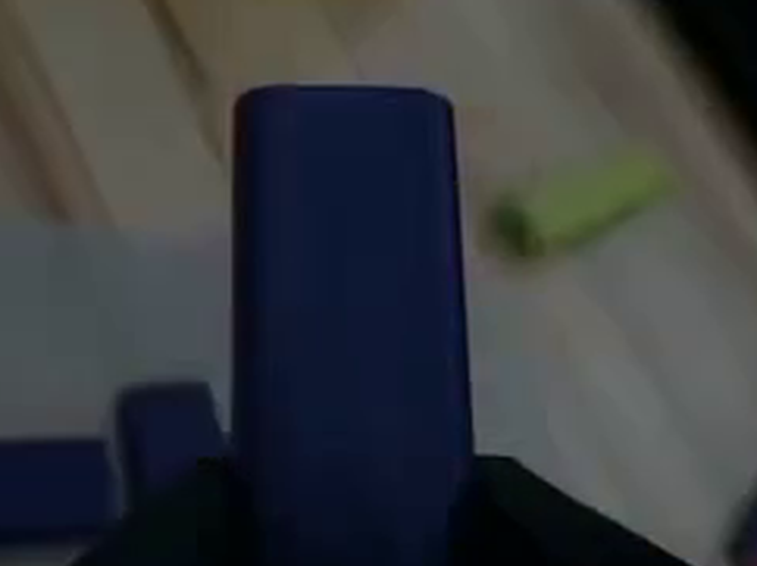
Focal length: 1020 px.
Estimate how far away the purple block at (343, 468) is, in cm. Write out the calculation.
Physical size ≈ 2.3 cm
Opposite edges: (236, 469), (470, 467)
Apparent size = √((470 - 236)² + (469 - 467)²) = 234 px
Depth = focal length · physical size / apparent size = 1020 · 2.3 / 234 = 10.0 cm
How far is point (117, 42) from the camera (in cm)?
33.2
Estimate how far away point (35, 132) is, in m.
0.305
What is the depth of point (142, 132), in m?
0.319
